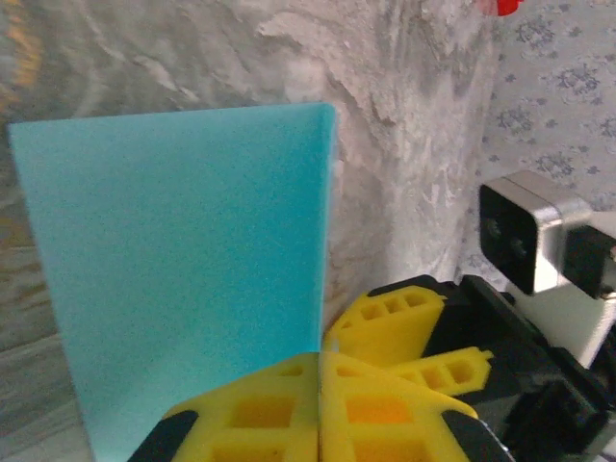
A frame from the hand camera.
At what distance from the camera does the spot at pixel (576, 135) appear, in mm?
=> 502 millimetres
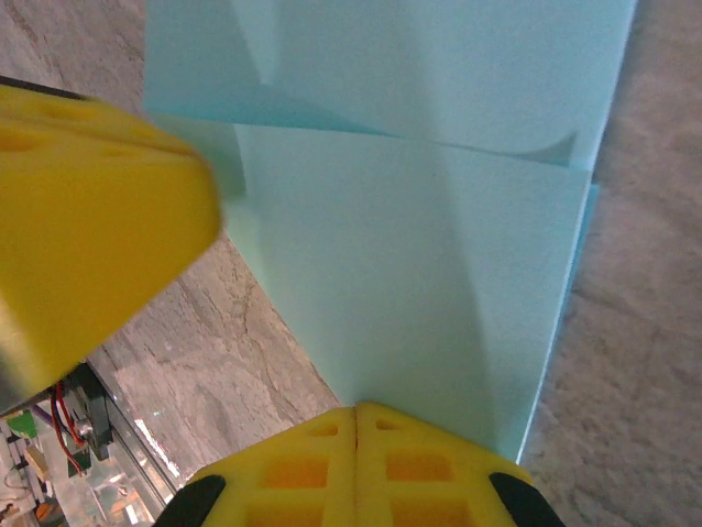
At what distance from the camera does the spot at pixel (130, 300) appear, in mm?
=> 68 millimetres
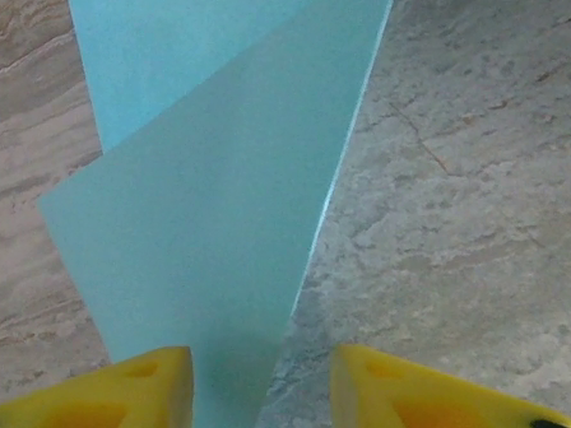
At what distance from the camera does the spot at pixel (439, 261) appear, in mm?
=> 118 millimetres
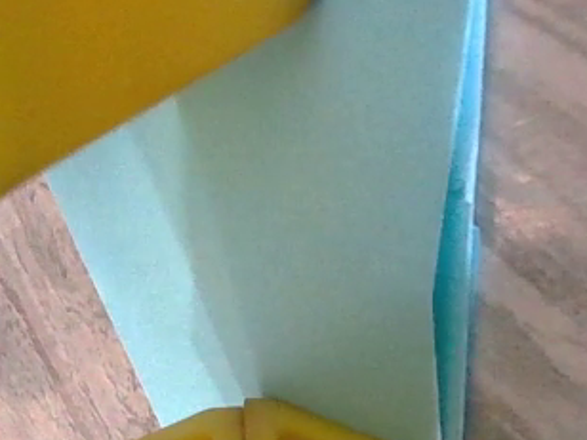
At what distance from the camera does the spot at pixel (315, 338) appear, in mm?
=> 84 millimetres
